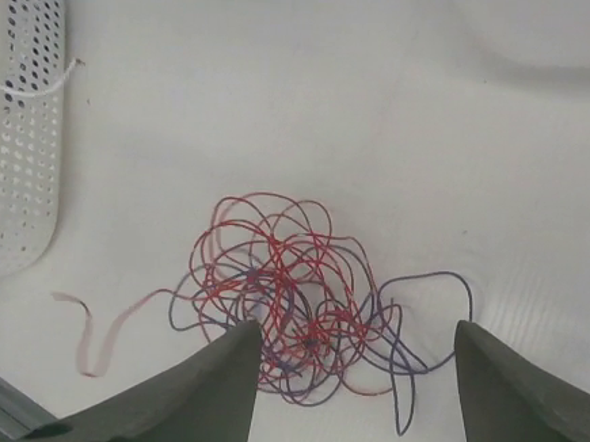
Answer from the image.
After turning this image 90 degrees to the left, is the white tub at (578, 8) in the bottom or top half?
top
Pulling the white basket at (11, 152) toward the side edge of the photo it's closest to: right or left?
left
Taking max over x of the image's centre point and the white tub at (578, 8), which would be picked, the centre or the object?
the object
